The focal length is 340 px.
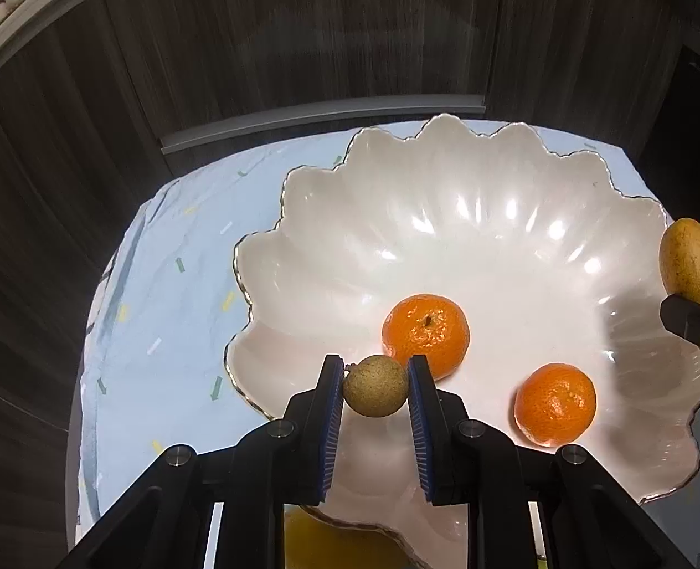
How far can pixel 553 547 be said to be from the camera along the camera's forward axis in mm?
44

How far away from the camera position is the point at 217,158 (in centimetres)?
55.1

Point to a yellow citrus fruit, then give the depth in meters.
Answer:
[340, 562], 0.101 meters

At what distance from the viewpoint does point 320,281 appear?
0.204 meters

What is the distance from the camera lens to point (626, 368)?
0.161m

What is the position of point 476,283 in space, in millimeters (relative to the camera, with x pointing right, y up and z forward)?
(86, 1, 220)

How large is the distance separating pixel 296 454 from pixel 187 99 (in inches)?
22.39

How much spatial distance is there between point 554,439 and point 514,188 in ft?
0.596

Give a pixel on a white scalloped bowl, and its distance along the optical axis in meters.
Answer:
[490, 235], 0.237 meters

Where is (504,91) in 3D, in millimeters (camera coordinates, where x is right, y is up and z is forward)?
(259, 332, 472)

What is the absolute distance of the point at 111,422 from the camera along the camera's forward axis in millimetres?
177

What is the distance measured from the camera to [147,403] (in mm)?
187

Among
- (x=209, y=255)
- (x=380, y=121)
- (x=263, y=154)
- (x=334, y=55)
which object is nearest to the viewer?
(x=209, y=255)

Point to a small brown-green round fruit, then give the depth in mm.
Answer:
(376,385), 106 mm

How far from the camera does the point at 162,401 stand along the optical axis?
7.42 inches

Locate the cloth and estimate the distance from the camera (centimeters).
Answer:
(169, 345), 21.1 centimeters

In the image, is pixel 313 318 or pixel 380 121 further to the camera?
pixel 380 121

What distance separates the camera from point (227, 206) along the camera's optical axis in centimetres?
28.7

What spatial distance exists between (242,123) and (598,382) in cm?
57.9

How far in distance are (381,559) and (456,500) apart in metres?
0.079

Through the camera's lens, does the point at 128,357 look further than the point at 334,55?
No
